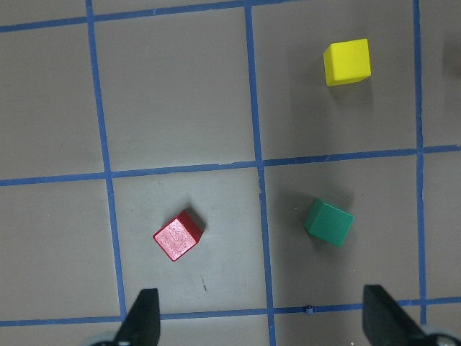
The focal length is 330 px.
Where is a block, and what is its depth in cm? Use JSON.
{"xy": [346, 59], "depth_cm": 44.5}
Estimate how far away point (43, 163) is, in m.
0.529
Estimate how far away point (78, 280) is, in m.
0.546
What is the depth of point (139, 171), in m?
0.525
